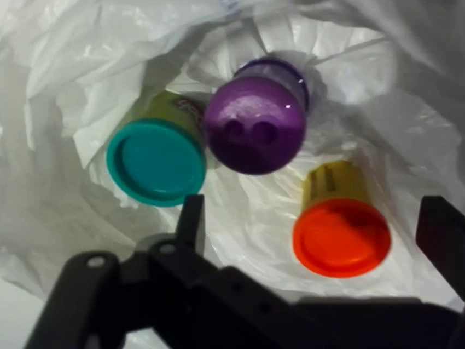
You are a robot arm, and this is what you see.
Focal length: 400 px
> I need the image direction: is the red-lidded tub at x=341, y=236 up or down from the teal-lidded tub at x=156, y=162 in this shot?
Down
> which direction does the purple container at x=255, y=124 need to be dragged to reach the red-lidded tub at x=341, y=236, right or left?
Right
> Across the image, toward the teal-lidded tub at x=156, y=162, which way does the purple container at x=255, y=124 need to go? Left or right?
Left
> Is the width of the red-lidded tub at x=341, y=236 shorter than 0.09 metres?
Yep
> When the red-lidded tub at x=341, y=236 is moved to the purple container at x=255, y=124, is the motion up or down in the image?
Up
